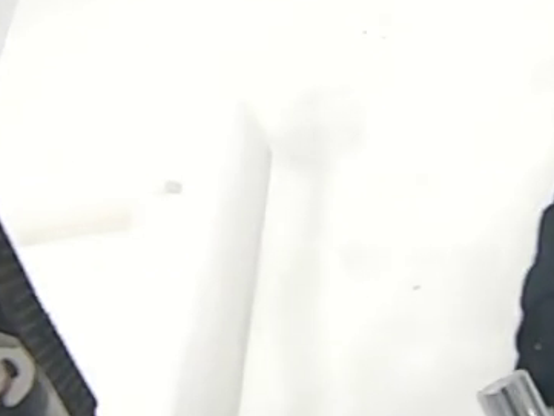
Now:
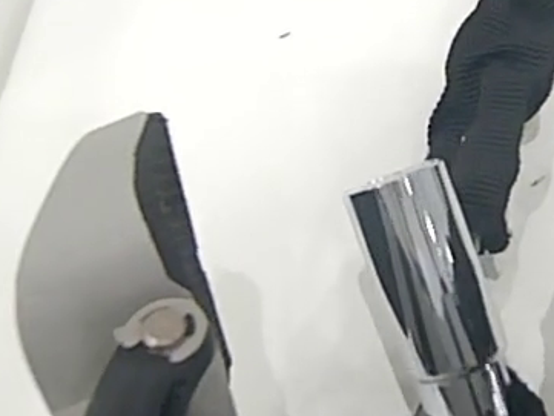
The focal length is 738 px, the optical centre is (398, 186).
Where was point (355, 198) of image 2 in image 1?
[479, 396]
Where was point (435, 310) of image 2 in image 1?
out of view
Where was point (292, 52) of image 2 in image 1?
[423, 299]
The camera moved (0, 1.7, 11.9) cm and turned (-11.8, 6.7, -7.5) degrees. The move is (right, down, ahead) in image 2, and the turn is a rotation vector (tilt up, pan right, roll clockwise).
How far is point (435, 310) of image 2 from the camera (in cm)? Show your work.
Same point in image 1: out of view, so can't triangulate
Depth by eye ~ 11.6 cm
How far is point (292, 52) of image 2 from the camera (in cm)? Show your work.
Same point in image 1: (423, 299)
Lens distortion: small
With the camera's turn undone = (423, 299) rotated by (11.8, -6.7, 7.5) degrees = (332, 143)
Shift in y = 143 - 52 = 91 px
Pixels from centre = 143 - 186 = -43 px
Depth = (focal length * move down - pixels from centre * move ahead) / shift = (738 * 1.7 - (-43) * 11.9) / 91 = (1254.6 - (-511.7)) / 91 = 1766.3 / 91 = 19.4 cm
